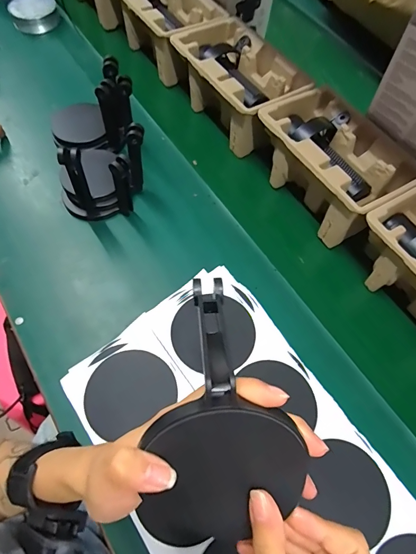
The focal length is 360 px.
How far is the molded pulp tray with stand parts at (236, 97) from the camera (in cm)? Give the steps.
Edge pixels: (170, 39), (314, 85)
Actual size: about 26.7 cm
Size in the image = sqrt((314 - 170)^2 + (85 - 39)^2) = 151 px
Depth = focal length * actual size / size in the image = 360 * 26.7 / 151 = 63.7 cm
